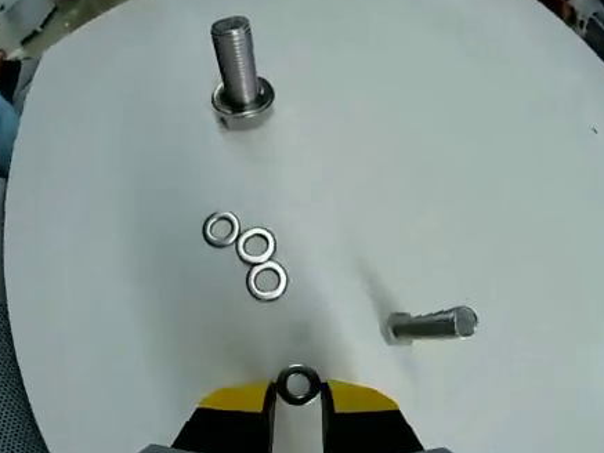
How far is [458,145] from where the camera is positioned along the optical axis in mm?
168

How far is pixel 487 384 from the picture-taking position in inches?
4.49

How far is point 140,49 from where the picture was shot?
0.21 m

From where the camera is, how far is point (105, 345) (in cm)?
11.7

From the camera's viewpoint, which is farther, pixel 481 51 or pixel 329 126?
pixel 481 51

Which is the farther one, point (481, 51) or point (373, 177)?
point (481, 51)

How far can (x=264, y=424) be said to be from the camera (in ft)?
0.23

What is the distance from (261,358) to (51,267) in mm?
144

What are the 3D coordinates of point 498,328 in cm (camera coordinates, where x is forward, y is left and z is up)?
(12.5, -10.8, -5.2)

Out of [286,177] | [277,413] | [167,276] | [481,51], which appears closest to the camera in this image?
[277,413]

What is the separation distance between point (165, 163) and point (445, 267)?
16.7 centimetres

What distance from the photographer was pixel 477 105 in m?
0.19

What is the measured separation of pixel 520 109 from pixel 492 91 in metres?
0.03

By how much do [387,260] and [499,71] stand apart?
24.9 cm

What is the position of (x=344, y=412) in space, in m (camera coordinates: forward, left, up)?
(0.081, -0.015, -0.061)

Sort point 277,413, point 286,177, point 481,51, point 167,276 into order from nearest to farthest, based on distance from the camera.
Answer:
point 277,413, point 167,276, point 286,177, point 481,51

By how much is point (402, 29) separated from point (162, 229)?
0.890 feet

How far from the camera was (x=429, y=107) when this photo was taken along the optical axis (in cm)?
18.0

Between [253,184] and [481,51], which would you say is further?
[481,51]

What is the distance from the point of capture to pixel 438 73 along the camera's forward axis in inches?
7.76

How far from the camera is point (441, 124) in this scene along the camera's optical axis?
0.17 metres

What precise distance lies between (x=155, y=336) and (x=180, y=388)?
0.03 m

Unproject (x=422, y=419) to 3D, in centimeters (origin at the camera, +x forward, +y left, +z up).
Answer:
(10.9, -6.0, -9.1)
